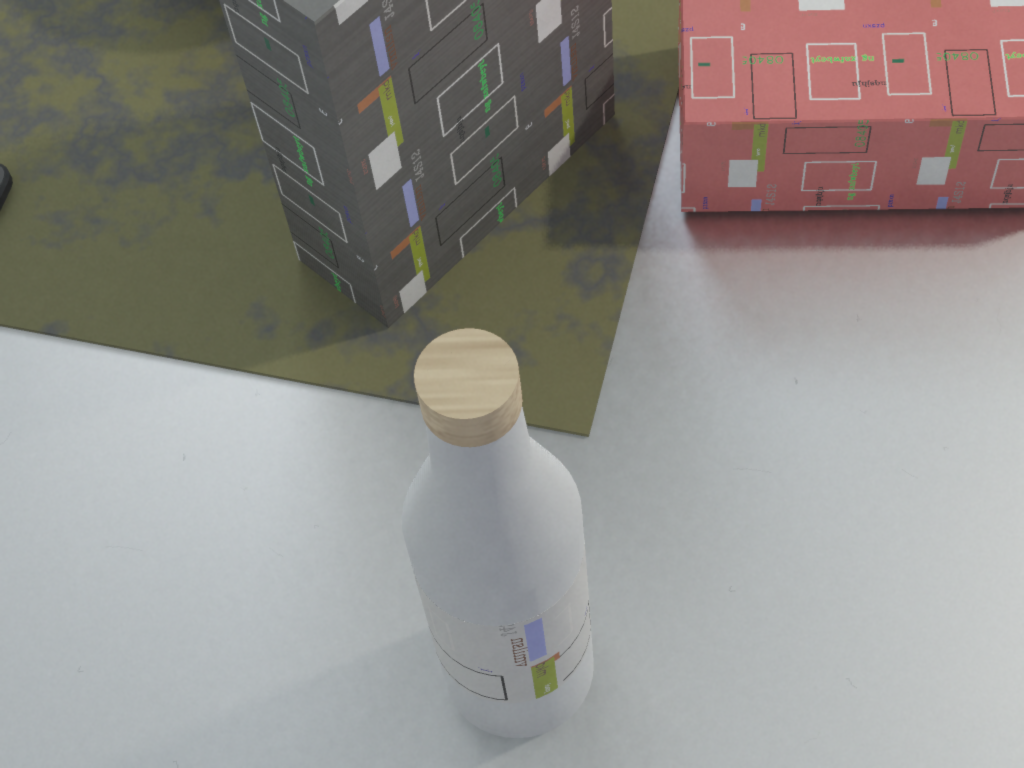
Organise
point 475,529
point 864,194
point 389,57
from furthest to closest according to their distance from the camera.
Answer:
1. point 864,194
2. point 389,57
3. point 475,529

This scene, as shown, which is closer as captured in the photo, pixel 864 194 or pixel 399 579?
pixel 399 579

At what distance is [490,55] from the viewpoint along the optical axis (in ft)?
2.34

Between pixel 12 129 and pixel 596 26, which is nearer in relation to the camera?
pixel 596 26

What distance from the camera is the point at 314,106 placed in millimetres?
663

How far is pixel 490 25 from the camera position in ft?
2.30

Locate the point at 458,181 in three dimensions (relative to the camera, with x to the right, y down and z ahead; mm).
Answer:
(-23, -87, 755)

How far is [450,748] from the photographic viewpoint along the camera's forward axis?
0.69m

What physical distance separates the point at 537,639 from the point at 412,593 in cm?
12.5

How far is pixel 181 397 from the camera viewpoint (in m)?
0.78

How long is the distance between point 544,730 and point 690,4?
1.066ft

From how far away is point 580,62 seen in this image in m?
0.78

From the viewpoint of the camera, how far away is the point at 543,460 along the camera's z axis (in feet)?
1.83

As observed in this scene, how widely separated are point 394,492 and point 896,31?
295mm

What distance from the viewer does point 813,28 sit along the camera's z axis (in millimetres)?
770

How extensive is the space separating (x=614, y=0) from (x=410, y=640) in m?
0.35

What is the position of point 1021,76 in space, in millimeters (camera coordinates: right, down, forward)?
(217, -131, 749)
